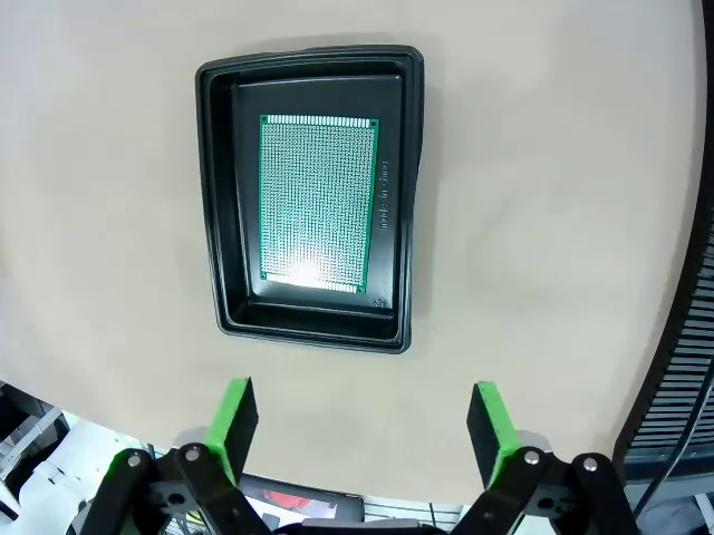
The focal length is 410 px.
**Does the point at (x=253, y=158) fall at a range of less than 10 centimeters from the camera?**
Nope

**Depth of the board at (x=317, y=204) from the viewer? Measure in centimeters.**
26.2 centimeters

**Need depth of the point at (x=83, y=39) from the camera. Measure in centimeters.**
24.2 centimeters

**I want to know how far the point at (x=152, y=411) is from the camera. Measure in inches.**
15.0 inches

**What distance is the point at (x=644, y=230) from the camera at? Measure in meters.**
0.227 meters

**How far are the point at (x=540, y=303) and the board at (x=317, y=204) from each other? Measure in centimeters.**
16.8 centimeters

